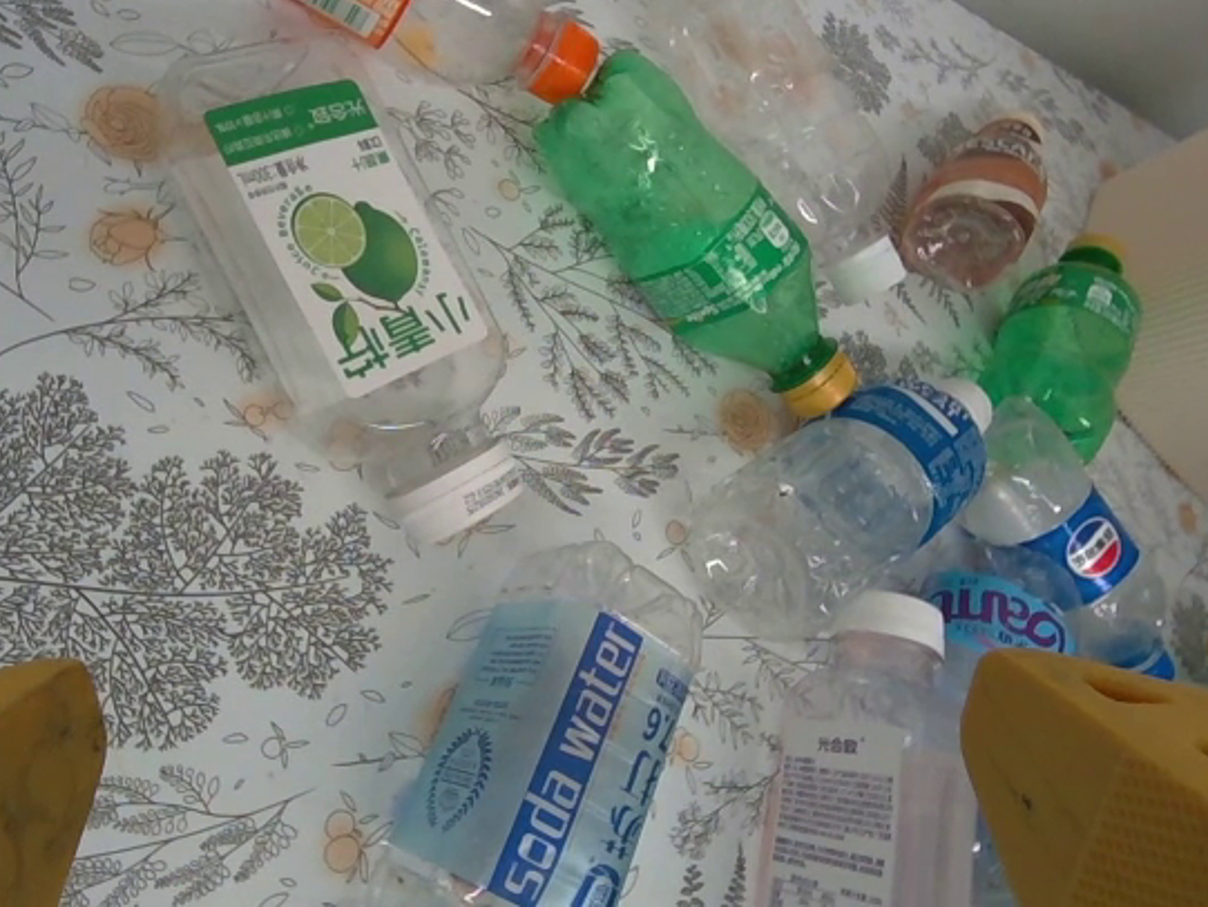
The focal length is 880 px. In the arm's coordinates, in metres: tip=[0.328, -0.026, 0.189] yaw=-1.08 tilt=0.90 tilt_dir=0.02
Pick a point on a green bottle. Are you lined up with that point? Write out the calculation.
Green bottle: pixel (717, 260)
Spot straight below the gripper: (210, 686)
Error right in the picture ≈ 0.156 m
Error up in the picture ≈ 0.144 m
Picture right, in the arm's axes = (cos(yaw), sin(yaw)) = (cos(-1.08), sin(-1.08)) = (0.471, -0.882)
Picture up, in the arm's axes = (-sin(yaw), cos(yaw)) = (0.882, 0.471)
Move = error right × picture right + error up × picture up = 0.156 × (0.471, -0.882) + 0.144 × (0.882, 0.471) = (0.200, -0.070) m
Target = tip + move = (0.328, -0.026) + (0.200, -0.070) = (0.528, -0.096) m
Distance to move = √(0.200² + (-0.070)²) = 0.212 m
Lined up (within 0.02 m)? 0.212 ≥ 0.02, so no
